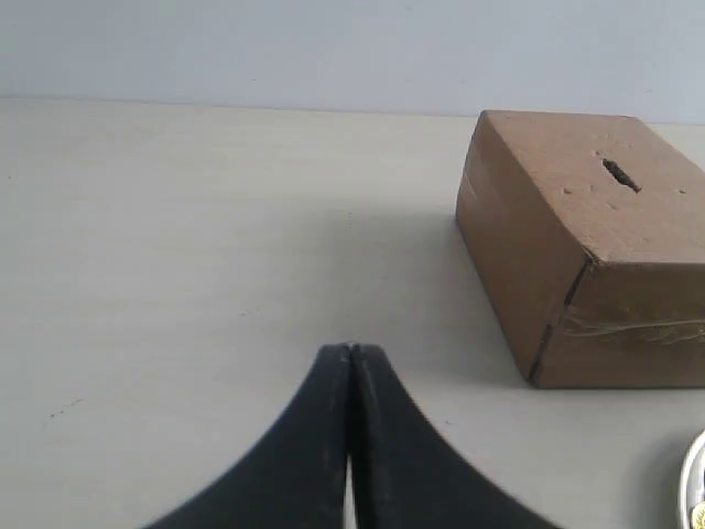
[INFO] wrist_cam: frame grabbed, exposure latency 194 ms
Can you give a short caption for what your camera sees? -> Cardboard box on a pale tabletop
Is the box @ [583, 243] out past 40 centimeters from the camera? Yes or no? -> No
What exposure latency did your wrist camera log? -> The logged exposure latency was 194 ms.
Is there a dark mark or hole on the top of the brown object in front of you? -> Yes, there is a dark mark or hole on its top.
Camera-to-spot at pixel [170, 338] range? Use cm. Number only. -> 35.0
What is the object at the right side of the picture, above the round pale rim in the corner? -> a brown cardboard box
